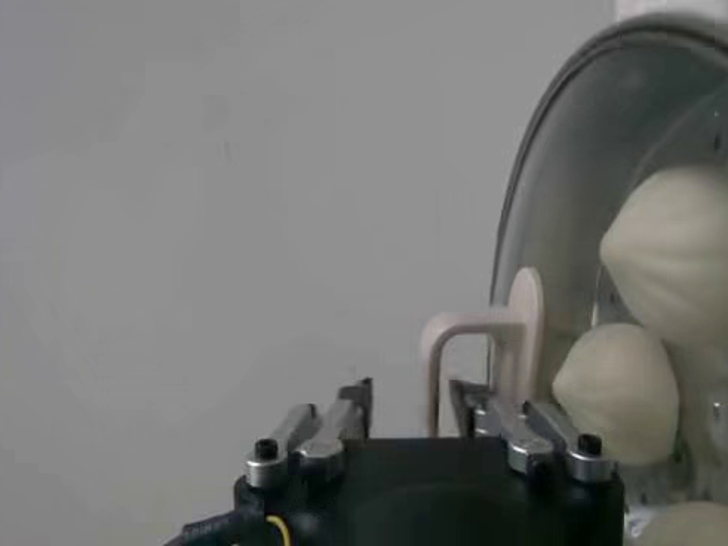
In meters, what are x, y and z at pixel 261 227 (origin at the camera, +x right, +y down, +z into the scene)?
(-0.106, -0.047, 0.512)

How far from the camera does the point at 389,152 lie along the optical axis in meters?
0.500

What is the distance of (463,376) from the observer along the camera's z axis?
0.513 m

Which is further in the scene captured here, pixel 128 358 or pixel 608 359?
pixel 128 358

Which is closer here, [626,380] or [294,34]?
[626,380]

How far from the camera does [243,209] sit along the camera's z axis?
0.512m

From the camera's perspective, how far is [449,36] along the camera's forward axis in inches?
19.36

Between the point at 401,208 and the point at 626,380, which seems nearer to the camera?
the point at 626,380

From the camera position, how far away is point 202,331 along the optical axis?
1.714 ft

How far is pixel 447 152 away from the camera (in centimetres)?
49.9

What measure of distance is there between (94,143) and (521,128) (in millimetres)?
439

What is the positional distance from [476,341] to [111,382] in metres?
0.391

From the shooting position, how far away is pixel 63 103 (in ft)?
1.683

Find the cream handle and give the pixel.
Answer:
(479, 330)

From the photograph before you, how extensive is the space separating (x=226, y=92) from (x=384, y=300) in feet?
0.875

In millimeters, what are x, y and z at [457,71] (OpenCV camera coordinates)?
(95, -203, 493)

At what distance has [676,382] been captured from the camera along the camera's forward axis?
0.239 metres

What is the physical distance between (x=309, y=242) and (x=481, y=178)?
18.8 cm
